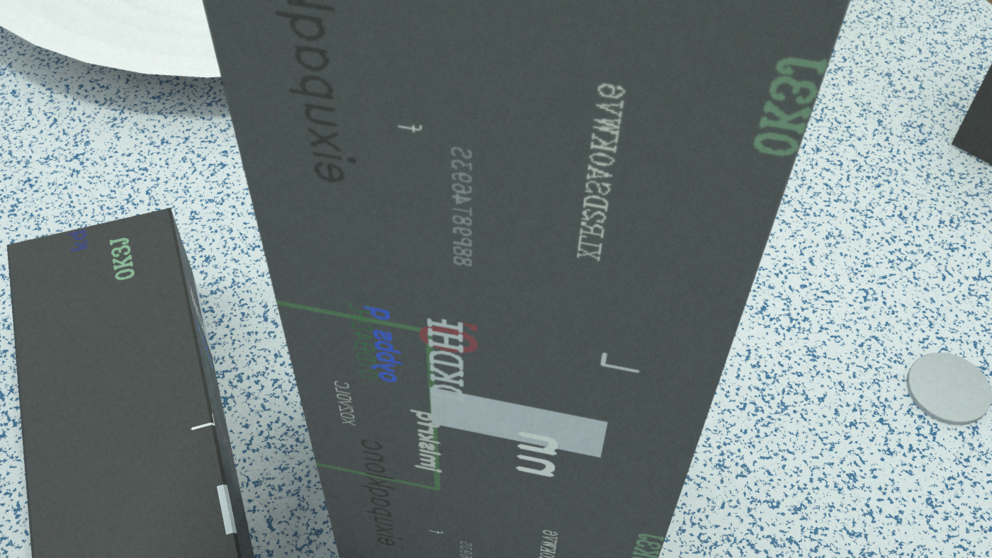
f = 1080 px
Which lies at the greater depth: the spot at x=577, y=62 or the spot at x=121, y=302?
spot at x=121, y=302

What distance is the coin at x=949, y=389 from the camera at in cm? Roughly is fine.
32

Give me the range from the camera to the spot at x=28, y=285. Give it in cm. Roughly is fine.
29

